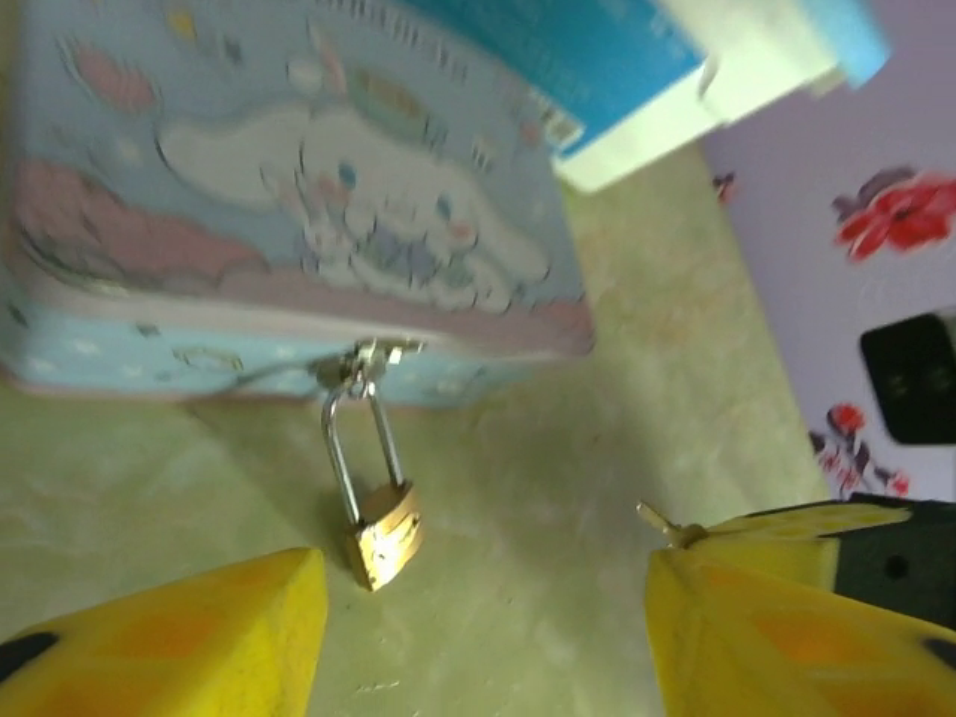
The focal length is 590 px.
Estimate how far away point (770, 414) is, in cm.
51.3
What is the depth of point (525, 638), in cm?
24.3
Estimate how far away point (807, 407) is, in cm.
62.2
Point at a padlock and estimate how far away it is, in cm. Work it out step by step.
Pixel: (383, 538)
Opposite edges: (334, 474), (399, 462)
Size in the image = √((399 − 334)² + (474 − 462)²) = 66 px
Actual size ≈ 2.2 cm
Depth = focal length × actual size / size in the image = 590 × 2.2 / 66 = 19.7 cm
